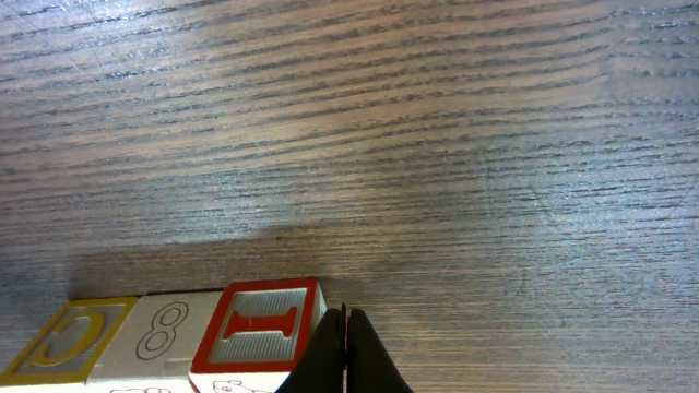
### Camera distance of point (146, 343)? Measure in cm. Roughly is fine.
10 centimeters

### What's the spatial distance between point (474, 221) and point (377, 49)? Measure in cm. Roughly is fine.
5 centimeters

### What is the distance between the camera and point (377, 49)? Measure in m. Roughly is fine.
0.07 meters

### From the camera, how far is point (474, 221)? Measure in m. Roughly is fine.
0.09 meters

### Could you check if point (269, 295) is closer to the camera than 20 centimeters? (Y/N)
Y

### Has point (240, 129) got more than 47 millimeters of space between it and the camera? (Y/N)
Y

